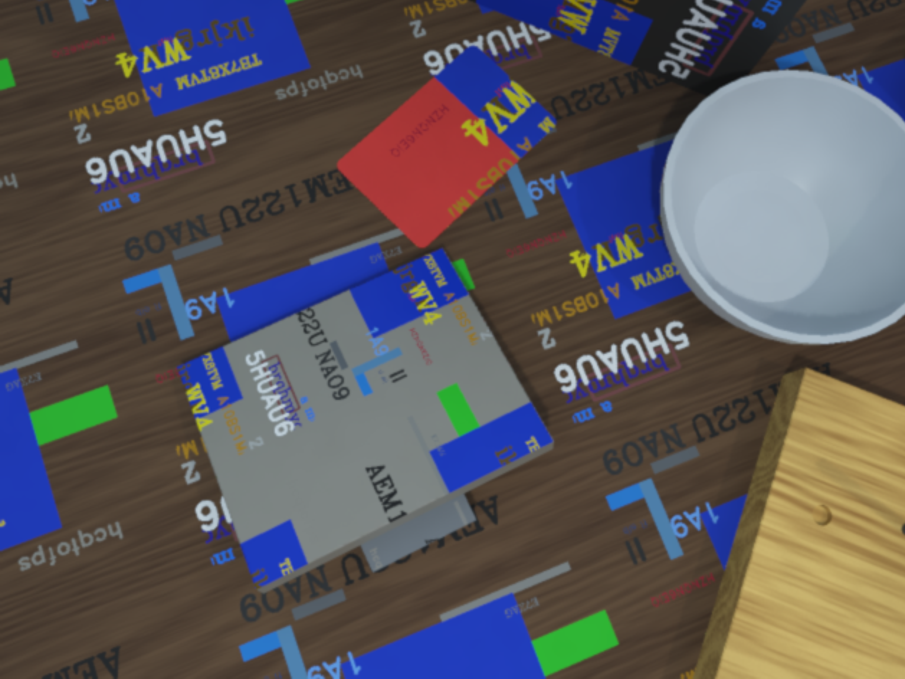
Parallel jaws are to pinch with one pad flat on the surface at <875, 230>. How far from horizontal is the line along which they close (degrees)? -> about 36 deg
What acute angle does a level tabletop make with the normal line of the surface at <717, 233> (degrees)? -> about 89 deg
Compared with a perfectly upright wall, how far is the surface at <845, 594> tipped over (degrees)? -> about 90 deg
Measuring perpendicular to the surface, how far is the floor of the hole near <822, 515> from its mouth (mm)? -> about 4 millimetres
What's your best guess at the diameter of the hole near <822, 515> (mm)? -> about 8 millimetres
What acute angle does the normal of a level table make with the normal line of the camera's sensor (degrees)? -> about 12 deg
